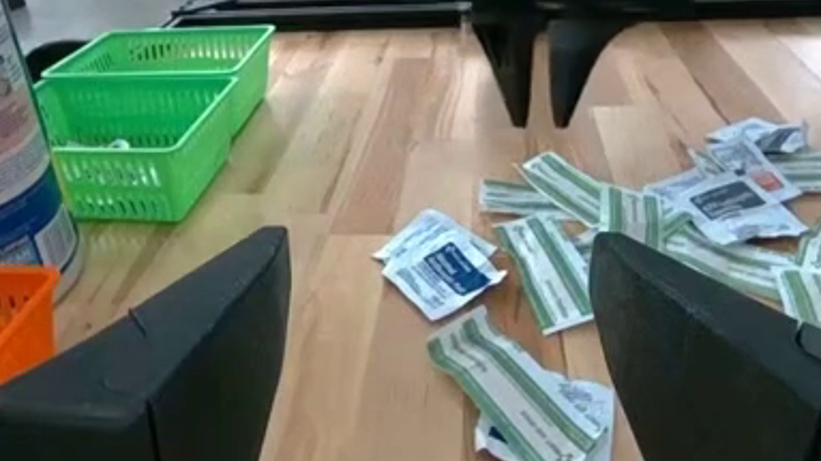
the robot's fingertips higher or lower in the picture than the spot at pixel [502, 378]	higher
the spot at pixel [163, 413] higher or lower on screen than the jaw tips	lower
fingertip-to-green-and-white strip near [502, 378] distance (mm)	209
